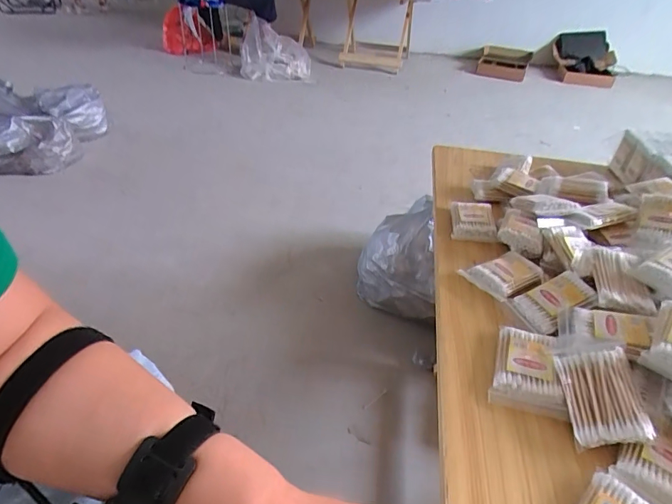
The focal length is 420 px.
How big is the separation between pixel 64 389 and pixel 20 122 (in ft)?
5.808

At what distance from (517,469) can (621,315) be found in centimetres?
19.6

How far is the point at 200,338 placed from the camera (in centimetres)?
118.4

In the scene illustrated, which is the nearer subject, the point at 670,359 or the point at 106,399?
the point at 106,399

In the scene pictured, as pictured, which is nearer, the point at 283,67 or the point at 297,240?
the point at 297,240

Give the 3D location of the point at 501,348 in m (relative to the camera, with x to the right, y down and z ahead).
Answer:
(0.163, 0.095, 0.417)

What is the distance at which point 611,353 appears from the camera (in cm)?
37.1

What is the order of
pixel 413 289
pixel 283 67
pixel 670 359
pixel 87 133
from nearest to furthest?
pixel 670 359, pixel 413 289, pixel 87 133, pixel 283 67

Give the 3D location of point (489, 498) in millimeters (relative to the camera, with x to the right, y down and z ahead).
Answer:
(113, 181, 311)

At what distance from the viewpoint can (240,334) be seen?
1.189 metres

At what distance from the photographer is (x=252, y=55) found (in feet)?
8.747

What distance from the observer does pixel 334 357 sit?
112.9 centimetres

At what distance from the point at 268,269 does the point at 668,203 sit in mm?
1050

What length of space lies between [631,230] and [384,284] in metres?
0.666

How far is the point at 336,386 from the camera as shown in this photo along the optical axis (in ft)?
3.464

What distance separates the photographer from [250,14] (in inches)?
94.78

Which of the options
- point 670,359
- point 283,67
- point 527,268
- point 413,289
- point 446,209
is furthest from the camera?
point 283,67

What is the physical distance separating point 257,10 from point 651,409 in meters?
2.605

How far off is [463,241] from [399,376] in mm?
559

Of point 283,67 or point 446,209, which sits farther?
point 283,67

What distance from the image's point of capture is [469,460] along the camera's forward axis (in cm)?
33.3

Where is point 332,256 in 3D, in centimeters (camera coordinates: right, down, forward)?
(-1.3, 1.5, 141.0)

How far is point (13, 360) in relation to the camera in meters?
0.264
